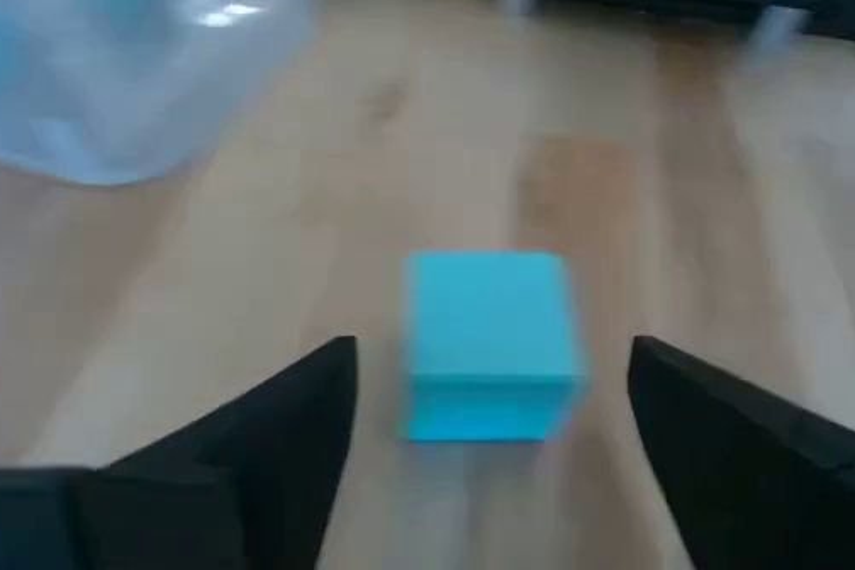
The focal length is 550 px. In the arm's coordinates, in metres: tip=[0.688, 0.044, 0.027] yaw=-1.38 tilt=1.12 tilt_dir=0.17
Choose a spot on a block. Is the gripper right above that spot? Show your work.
Block: pixel (491, 345)
Going straight down, the gripper lands at: (495, 361)
Error right in the image ~ -0.003 m
Error up in the image ~ -0.006 m (measured parallel to the ground, though from here the point appears above the landing spot)
Image right, in the arm's axes = (cos(yaw), sin(yaw)) = (cos(-1.38), sin(-1.38)) = (0.190, -0.982)
Image up, in the arm's axes = (-sin(yaw), cos(yaw)) = (0.982, 0.190)
Move = error right * image right + error up * image up = -0.003 * (0.190, -0.982) + (-0.006) * (0.982, 0.190) = (-0.006, 0.002) m
New position = tip + move = (0.688, 0.044) + (-0.006, 0.002) = (0.682, 0.046) m
Length of the move = sqrt((-0.006)**2 + 0.002**2) = 0.006 m
Lined up (within 0.02 m)? 0.006 < 0.02, so yes
